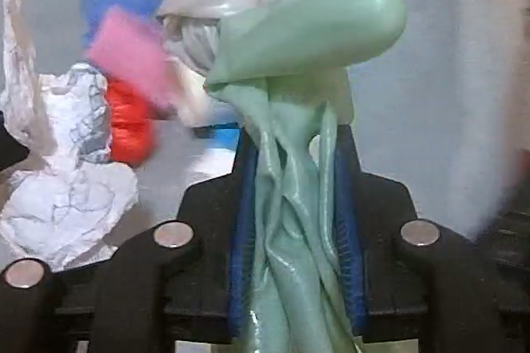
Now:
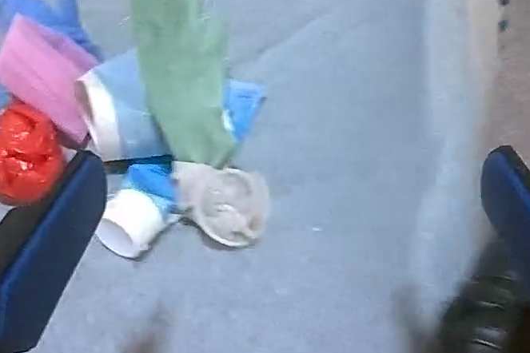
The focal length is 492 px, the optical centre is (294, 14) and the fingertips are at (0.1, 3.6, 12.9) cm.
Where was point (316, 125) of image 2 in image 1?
[369, 97]
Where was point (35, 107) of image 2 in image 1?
[130, 84]
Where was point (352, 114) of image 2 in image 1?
[400, 89]
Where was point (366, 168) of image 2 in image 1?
[413, 134]
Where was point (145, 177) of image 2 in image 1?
[230, 142]
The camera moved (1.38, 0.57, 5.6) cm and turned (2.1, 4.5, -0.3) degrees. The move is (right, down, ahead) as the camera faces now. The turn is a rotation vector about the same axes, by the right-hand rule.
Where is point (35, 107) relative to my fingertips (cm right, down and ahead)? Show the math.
Match in image 1: (130, 84)
Lens distortion: too large to triangulate
Estimated depth ≈ 26.1 cm
Right of the camera ≈ -15.5 cm
Down from the camera ≈ 5.6 cm
From the fingertips = (right, down, depth) - fingertips = (-15.5, 5.6, 26.1) - (0.1, 3.6, 12.9) = (-15.6, 2.0, 13.2) cm
Would closing now pinch that exact spot? no
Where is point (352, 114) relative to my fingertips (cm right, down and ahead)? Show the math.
Match in image 1: (400, 89)
Lens distortion: small
Corrected for the turn = (400, 89) rotated by (-2.1, -4.5, 0.3) degrees = (360, 107)
Parallax in x = 360 - 352 = 8 px, too small to triangulate
Estimated depth ≈ 27.6 cm
Right of the camera ≈ 3.4 cm
Down from the camera ≈ 5.7 cm
From the fingertips = (right, down, depth) - fingertips = (3.4, 5.7, 27.6) - (0.1, 3.6, 12.9) = (3.3, 2.1, 14.7) cm
Would closing now pinch that exact spot? no
